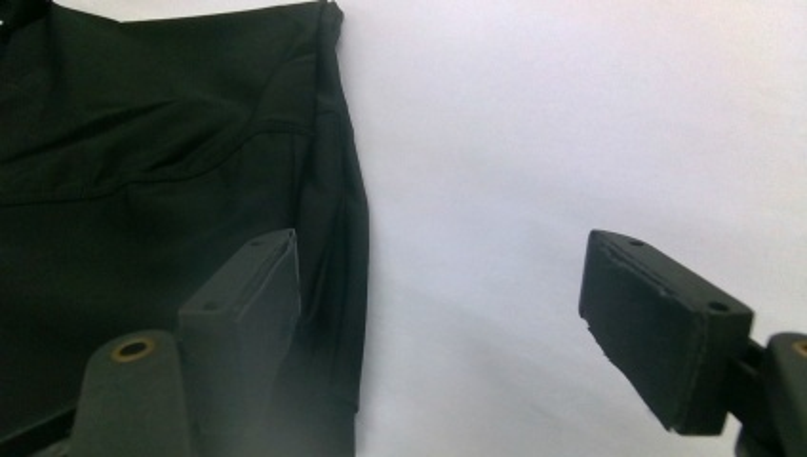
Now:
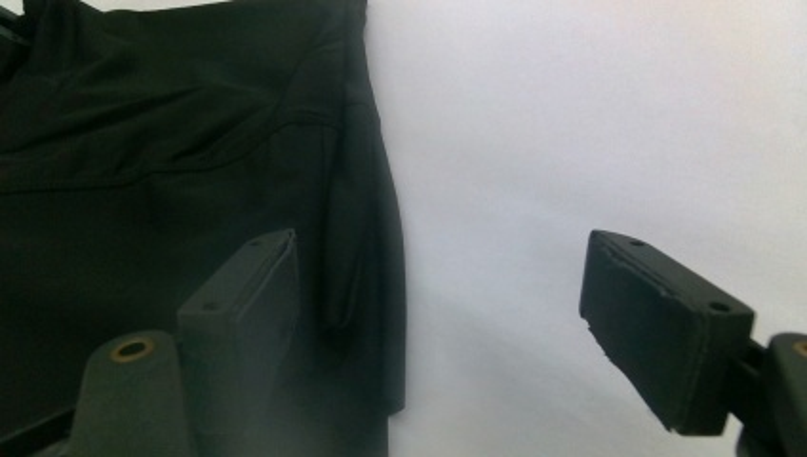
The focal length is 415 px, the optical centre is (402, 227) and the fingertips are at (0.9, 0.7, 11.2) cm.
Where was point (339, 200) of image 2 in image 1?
[313, 207]
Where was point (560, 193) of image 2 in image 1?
[543, 194]
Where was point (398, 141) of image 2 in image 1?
[370, 147]
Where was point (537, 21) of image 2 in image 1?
[510, 30]
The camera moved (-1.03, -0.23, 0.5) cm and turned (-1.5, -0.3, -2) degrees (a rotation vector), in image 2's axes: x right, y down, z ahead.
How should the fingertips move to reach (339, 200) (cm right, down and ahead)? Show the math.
Match in image 1: (313, 207)
Lens distortion: small
Corrected for the turn = (313, 207) rotated by (1.5, 0.3, 2) degrees = (316, 193)
Parallax in x = 316 - 339 = -23 px
Pixels from centre = 316 - 402 = -86 px
Depth = (focal length * move right - pixels from centre * move ahead) / parallax = (415 * (-1.03) - (-86) * 0.5) / (-23) = (-427.45 - (-43)) / (-23) = -384.45 / (-23) = 16.7 cm
Right of the camera = (x - centre x) * depth / focal length = (339 - 402) * 16.7 / 415 = -2.5 cm
Down from the camera = (y - centre y) * depth / focal length = (200 - 227) * 16.7 / 415 = -1.1 cm
From the fingertips = (right, down, depth) - fingertips = (-2.5, -1.1, 16.7) - (0.9, 0.7, 11.2) = (-3.4, -1.8, 5.5) cm
Between the fingers? no
